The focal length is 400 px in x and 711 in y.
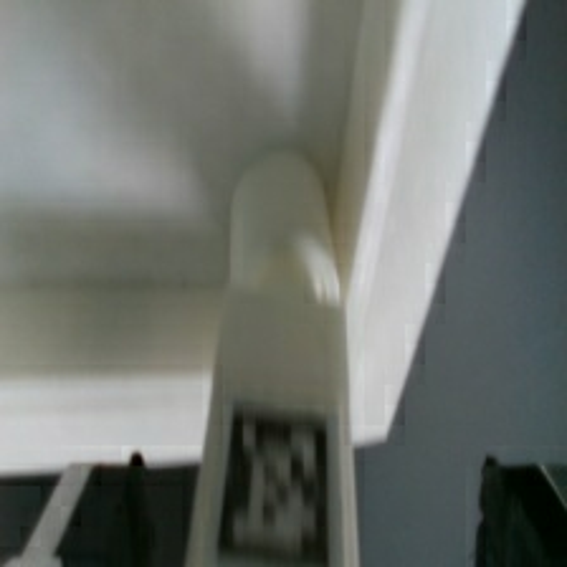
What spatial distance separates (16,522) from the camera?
0.204 m

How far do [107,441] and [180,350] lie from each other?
29 millimetres

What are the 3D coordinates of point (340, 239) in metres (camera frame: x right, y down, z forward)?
(0.017, -0.007, 0.126)

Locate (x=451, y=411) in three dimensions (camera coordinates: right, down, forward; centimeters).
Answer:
(8.2, 3.7, 20.0)

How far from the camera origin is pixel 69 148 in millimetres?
112

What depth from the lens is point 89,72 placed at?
10.3 centimetres

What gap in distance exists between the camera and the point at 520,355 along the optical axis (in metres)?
0.185

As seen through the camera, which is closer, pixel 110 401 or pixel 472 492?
pixel 110 401

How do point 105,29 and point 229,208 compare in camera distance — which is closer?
point 105,29

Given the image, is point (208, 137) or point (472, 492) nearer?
point (208, 137)

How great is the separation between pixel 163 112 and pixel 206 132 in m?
0.012

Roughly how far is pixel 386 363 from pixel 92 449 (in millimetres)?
99

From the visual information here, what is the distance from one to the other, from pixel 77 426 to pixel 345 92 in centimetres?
10.3

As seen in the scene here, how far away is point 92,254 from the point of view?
0.130m

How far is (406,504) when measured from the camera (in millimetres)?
241

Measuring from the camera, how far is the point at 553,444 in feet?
0.746

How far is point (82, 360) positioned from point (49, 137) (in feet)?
0.138

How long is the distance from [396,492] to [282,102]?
16.7 cm

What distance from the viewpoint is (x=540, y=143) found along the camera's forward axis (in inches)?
5.20

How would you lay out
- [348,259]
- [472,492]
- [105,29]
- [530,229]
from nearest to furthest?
[105,29], [348,259], [530,229], [472,492]

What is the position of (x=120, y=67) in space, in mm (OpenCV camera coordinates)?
(-43, -31, 104)

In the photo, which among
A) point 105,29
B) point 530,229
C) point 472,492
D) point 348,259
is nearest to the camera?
point 105,29

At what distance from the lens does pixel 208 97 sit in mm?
110
